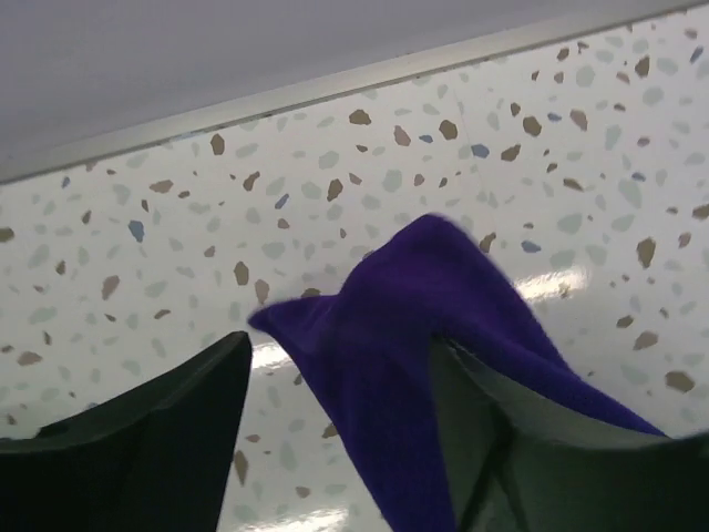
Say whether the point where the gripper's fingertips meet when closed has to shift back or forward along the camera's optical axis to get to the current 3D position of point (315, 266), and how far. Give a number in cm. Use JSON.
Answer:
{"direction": "forward", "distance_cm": 21.1}

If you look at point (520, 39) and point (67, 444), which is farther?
point (520, 39)

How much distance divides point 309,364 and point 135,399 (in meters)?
0.246

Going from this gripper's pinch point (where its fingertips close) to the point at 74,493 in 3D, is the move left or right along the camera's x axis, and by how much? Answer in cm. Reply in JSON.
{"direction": "left", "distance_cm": 3.0}

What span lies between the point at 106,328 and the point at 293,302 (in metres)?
0.161

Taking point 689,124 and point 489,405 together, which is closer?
point 489,405

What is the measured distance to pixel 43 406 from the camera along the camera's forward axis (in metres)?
0.355

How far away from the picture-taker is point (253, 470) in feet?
1.105

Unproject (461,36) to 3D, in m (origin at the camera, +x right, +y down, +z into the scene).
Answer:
(0.089, -0.209, 0.383)

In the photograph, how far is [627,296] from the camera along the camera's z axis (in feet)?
1.116

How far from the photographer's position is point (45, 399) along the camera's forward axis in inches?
14.00

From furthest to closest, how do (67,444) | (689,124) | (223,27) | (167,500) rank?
(689,124) > (223,27) > (167,500) > (67,444)

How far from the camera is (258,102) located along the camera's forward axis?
38.9cm

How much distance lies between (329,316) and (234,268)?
0.096 m

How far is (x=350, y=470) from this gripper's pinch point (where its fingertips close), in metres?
0.226

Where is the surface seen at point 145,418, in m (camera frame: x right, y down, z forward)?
(-0.039, 0.027, 0.078)

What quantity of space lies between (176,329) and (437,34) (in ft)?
1.115

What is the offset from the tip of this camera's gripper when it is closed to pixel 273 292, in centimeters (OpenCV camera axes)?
(-6.5, -0.6, 21.0)

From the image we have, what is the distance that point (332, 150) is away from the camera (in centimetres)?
37.5

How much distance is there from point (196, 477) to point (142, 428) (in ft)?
0.102

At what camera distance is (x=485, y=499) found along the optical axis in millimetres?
86

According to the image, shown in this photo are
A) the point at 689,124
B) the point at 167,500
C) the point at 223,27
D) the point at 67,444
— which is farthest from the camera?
the point at 689,124

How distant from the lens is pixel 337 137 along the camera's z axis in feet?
1.235

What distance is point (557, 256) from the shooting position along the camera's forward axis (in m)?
0.349

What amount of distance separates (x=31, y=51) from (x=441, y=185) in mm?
319

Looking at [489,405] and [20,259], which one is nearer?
[489,405]

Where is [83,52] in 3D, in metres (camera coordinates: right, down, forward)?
(-0.203, -0.158, 0.312)
